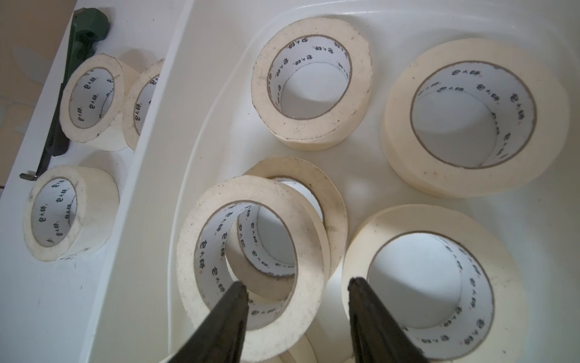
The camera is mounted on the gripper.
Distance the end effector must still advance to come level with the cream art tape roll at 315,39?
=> Around 179 millimetres.
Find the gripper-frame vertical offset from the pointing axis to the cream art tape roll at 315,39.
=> Up 113 millimetres.
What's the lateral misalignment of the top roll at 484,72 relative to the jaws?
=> Right 156 millimetres.
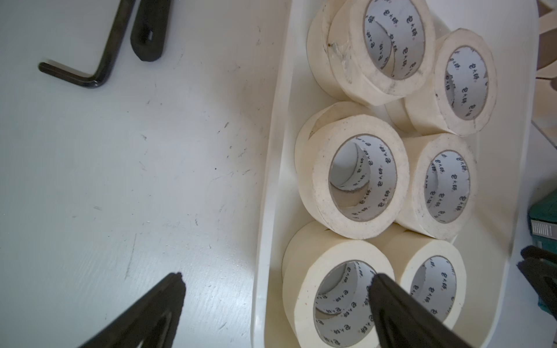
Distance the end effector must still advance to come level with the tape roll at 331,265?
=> Around 60 millimetres.
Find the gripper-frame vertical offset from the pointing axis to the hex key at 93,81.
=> Up 78 millimetres.
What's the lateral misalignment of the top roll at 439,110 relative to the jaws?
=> Right 169 millimetres.
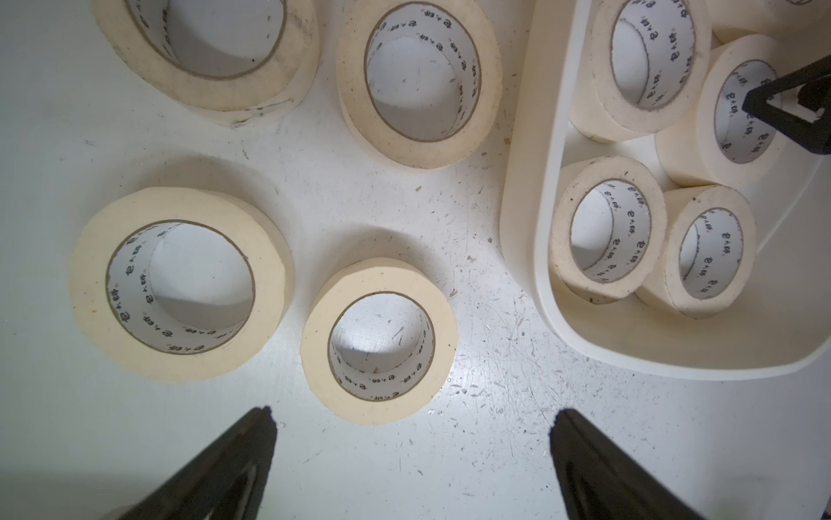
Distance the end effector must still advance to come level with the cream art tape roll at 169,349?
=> Around 78 millimetres.
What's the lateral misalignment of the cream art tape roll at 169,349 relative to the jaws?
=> Left 156 millimetres.
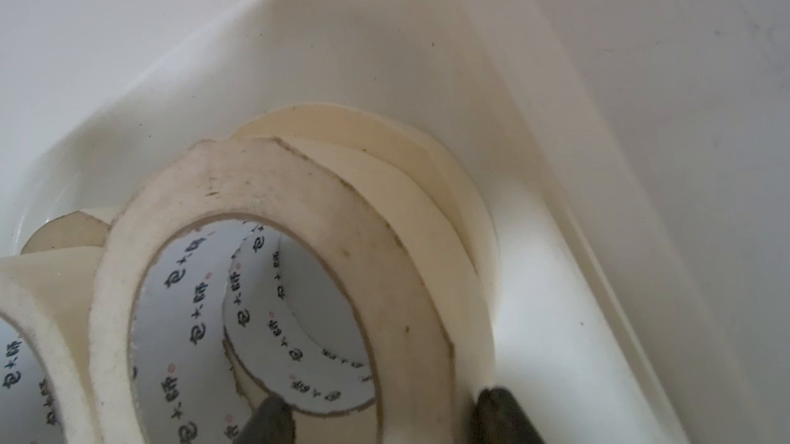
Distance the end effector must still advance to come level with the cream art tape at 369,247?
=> Around 11 millimetres.
